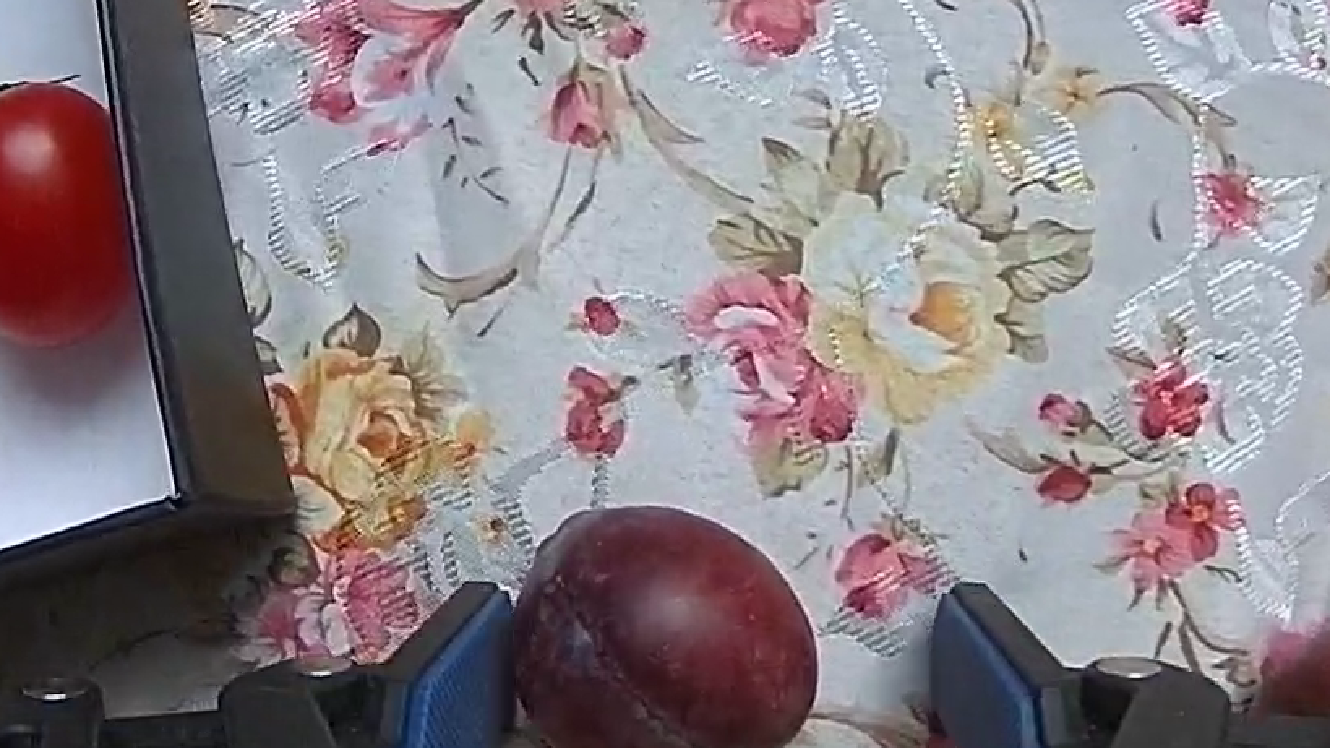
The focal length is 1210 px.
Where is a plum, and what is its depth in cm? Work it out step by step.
Pixel: (662, 649)
Edges: (526, 580), (797, 730)
Span in the image = √((797 - 526)² + (730 - 580)²) = 310 px
Physical span ≈ 3.7 cm
Distance from the camera = focal length × physical span / span in the image = 1210 × 3.7 / 310 = 14.4 cm
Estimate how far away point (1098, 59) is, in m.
0.174
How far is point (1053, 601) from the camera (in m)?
0.161
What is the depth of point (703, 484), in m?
0.163
